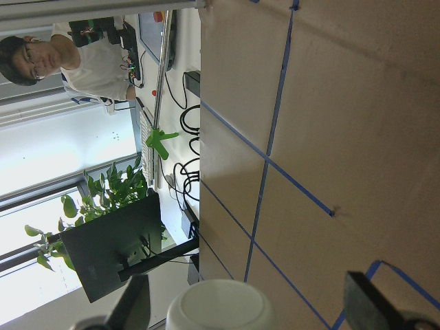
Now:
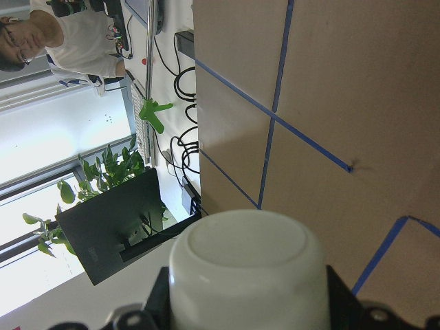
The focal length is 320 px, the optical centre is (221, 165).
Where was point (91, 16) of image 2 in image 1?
[107, 46]
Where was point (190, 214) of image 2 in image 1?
[188, 238]
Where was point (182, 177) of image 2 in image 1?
[183, 201]
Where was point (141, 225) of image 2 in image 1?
[140, 246]
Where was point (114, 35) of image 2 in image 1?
[128, 65]
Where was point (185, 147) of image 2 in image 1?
[188, 175]
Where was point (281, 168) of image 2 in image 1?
[273, 206]
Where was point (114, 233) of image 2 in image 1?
[114, 253]
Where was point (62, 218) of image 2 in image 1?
[65, 235]
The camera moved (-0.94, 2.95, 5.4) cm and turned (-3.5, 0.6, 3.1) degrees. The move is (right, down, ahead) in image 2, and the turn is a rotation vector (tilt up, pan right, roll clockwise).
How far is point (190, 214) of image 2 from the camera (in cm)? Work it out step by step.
Match in image 1: (188, 238)
Lens distortion: small
With the camera's turn undone = (188, 238) rotated by (3.5, -0.6, -3.1) degrees = (188, 220)
Disparity in y = 220 - 214 = 6 px, too small to triangulate
Depth: about 125.2 cm
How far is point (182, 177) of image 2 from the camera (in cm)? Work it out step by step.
Match in image 1: (183, 201)
Lens distortion: small
With the camera's turn undone = (183, 201) rotated by (3.5, -0.6, -3.1) degrees = (181, 183)
Disparity in y = 183 - 177 = 6 px, too small to triangulate
Depth: about 122.0 cm
